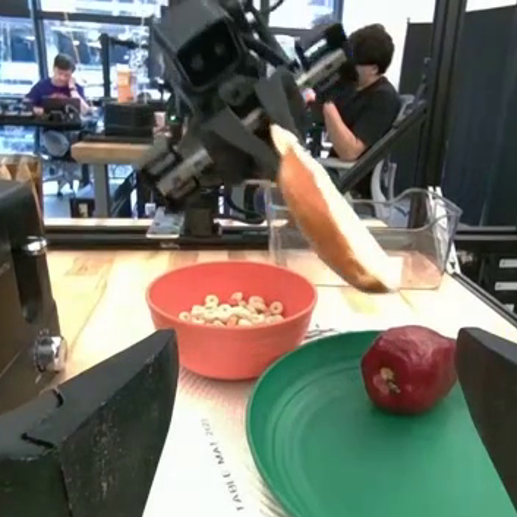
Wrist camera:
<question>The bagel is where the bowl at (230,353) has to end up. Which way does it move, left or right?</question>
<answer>Right</answer>
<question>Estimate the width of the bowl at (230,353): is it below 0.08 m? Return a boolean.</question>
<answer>False</answer>
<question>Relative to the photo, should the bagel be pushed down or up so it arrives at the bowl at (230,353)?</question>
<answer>Down</answer>
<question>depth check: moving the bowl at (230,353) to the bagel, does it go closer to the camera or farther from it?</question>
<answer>Closer</answer>
